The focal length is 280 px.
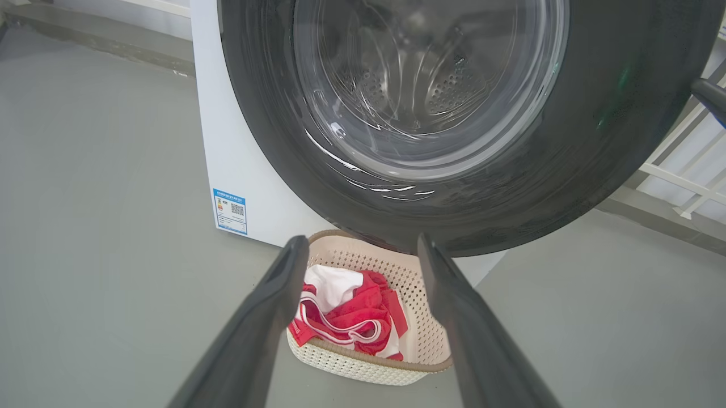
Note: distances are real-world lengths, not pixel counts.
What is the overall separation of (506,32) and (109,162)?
0.973 meters

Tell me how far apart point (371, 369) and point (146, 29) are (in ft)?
5.592

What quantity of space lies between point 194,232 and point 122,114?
621mm

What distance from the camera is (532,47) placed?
34.8 cm

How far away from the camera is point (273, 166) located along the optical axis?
46.0cm

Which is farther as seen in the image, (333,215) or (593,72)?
(333,215)

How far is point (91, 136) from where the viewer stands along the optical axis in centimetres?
79.3

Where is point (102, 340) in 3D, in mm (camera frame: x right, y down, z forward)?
(-437, 239, 434)

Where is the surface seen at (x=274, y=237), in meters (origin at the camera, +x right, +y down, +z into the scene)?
(-0.204, 0.091, 0.626)

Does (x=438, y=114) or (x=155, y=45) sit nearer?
(x=438, y=114)

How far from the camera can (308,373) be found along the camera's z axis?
0.477 metres

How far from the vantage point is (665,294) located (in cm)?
89.7

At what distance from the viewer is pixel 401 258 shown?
0.574 meters

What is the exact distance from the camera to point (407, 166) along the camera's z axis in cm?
46.2

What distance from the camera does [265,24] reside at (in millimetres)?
360

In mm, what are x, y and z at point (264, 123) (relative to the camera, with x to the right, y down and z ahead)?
(-154, -114, 422)

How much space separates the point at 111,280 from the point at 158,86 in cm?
92.3

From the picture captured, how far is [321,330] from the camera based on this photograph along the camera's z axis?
1.291 feet

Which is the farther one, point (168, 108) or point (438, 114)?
point (168, 108)

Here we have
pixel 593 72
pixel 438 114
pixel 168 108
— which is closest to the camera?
pixel 593 72

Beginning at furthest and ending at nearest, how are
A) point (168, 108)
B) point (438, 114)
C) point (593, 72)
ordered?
point (168, 108), point (438, 114), point (593, 72)

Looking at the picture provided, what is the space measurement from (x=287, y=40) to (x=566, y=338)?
0.878 meters

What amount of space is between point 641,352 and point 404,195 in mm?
808
